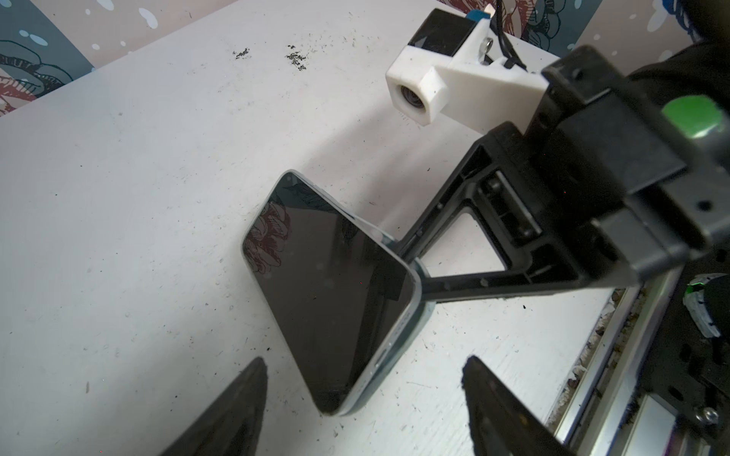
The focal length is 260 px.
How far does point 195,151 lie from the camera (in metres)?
0.328

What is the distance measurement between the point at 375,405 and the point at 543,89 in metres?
0.225

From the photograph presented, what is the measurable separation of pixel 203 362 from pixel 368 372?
0.186 meters

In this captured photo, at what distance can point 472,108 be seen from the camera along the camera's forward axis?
14.0cm

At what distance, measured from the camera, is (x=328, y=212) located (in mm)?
156

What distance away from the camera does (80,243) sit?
0.907 feet

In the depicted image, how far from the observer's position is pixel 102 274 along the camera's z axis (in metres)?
0.261

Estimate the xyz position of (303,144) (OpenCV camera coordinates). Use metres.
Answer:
(-0.077, -0.093, 0.330)

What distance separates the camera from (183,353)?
227mm

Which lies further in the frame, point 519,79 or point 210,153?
point 210,153

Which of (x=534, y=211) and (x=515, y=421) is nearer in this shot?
(x=515, y=421)

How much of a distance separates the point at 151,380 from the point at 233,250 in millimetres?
119

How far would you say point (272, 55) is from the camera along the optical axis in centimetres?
41.2

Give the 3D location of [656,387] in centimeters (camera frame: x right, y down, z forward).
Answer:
(23.4, 12.3, 20.5)

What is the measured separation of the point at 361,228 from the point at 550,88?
0.097 metres

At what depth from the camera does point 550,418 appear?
0.680ft

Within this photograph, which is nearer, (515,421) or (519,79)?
(515,421)
